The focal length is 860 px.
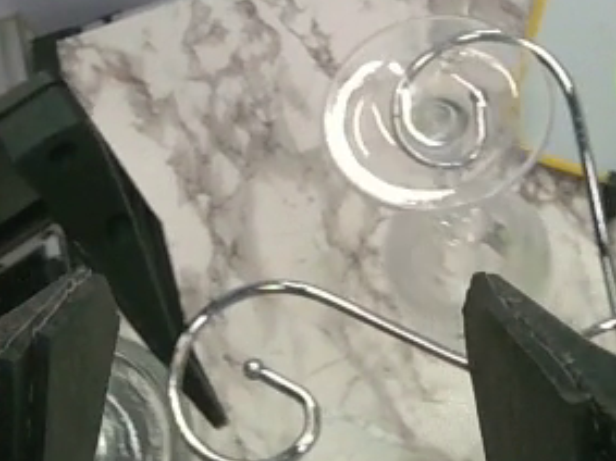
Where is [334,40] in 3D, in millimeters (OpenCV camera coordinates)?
(22, -165, 730)

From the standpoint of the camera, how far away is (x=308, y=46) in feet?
2.40

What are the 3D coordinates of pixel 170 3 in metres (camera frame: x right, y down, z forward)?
(-0.128, -0.212, 0.785)

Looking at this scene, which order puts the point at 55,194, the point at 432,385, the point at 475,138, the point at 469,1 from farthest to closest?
1. the point at 469,1
2. the point at 432,385
3. the point at 475,138
4. the point at 55,194

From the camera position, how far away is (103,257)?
239mm

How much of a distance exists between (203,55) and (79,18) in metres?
0.16

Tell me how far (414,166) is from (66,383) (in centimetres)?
15.2

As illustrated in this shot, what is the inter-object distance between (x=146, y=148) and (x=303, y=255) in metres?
0.17

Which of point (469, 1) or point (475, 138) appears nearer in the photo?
point (475, 138)

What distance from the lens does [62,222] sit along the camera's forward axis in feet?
0.74

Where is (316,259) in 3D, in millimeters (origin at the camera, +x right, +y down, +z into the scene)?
(6, 21, 626)

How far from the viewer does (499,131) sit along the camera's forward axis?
0.25 meters

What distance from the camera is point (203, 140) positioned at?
2.290 feet

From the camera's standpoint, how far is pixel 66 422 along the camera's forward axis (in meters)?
0.12

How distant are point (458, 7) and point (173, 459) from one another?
1.973ft

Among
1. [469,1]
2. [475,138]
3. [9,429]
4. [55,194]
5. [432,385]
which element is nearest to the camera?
[9,429]

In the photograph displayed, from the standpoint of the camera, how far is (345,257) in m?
0.62

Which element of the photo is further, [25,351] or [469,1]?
[469,1]

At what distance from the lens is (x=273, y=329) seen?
0.60 metres

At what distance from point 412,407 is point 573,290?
0.14m

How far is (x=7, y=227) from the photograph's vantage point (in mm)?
273
